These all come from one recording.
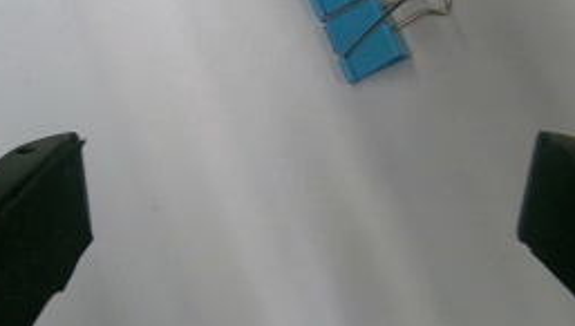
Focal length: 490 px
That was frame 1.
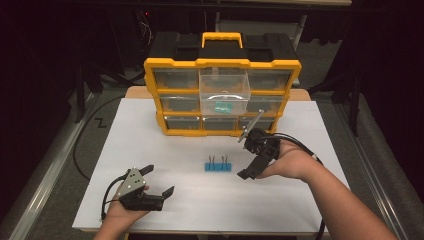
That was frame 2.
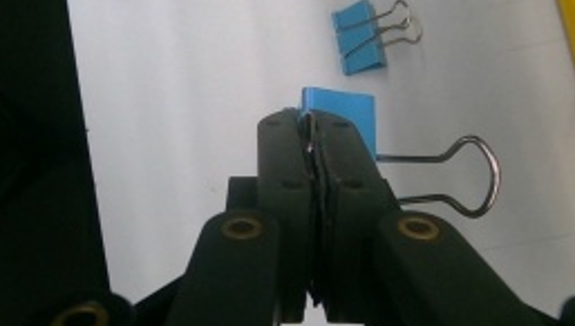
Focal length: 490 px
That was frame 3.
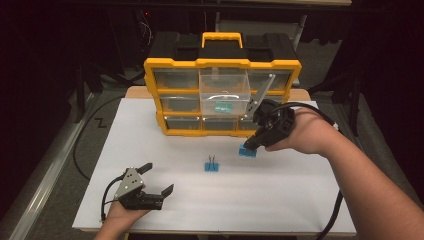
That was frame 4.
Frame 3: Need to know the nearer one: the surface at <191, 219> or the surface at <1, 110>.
The surface at <191, 219>.
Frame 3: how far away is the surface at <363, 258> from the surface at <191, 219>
24.3 cm.
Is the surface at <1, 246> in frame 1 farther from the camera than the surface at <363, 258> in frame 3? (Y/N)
N.
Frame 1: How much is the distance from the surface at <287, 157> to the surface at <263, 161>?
1.1 cm.
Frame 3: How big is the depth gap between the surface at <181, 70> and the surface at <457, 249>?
24.9 cm.
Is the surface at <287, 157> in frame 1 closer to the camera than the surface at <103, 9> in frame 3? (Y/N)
Y.
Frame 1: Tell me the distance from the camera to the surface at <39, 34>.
21.5 cm.
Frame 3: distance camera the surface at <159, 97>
32.0 cm.
